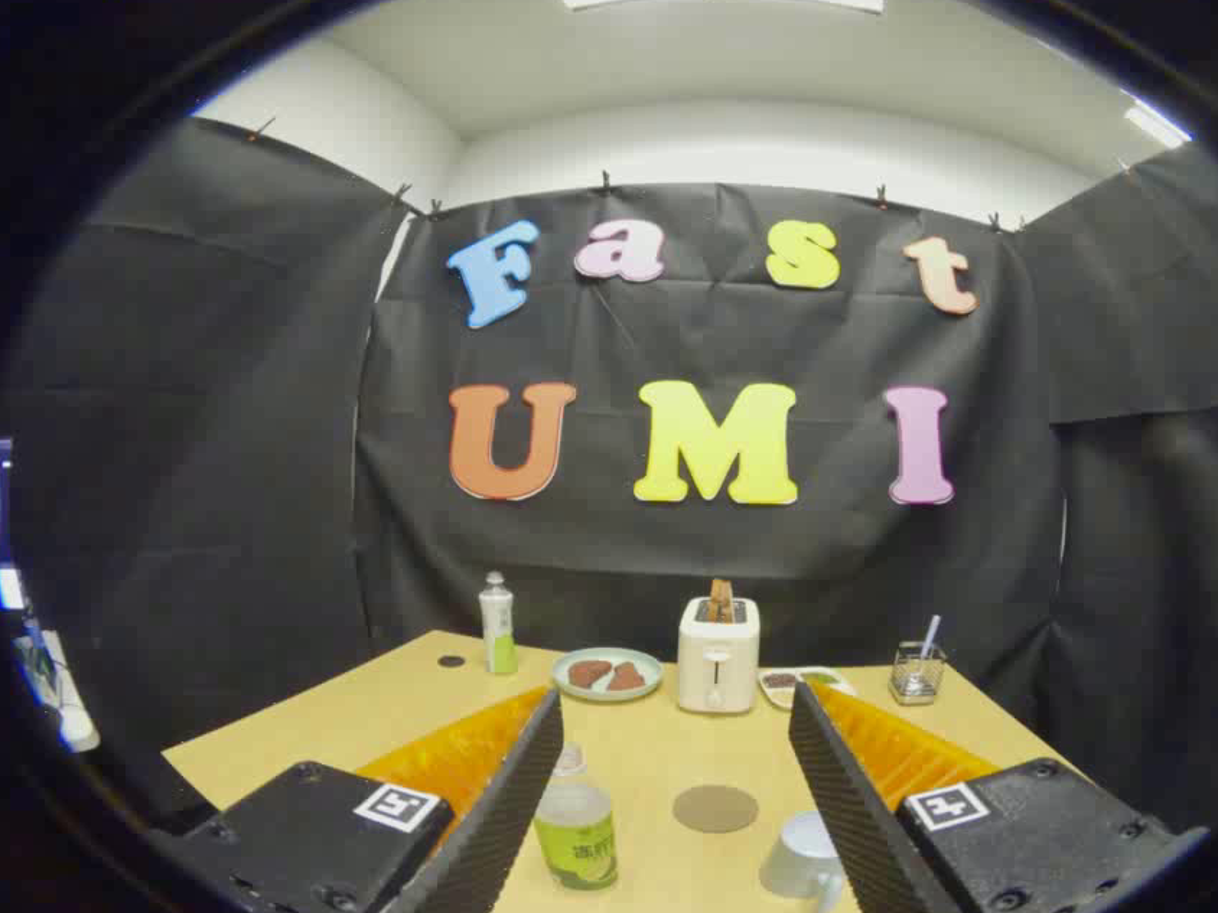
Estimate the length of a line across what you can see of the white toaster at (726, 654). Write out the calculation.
Actual size ~ 12.6 cm
Opposite edges: (677, 654), (758, 654)
Size in the image = 758 - 677 = 81 px
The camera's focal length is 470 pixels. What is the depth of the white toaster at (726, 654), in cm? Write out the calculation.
Depth = focal length * actual size / size in the image = 470 * 12.6 / 81 = 73.1 cm
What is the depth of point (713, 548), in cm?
96.6
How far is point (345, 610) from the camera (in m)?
0.92
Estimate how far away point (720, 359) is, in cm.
99.8
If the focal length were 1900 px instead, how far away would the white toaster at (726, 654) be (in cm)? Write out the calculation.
Depth = focal length * actual size / size in the image = 1900 * 12.6 / 81 = 295.6 cm
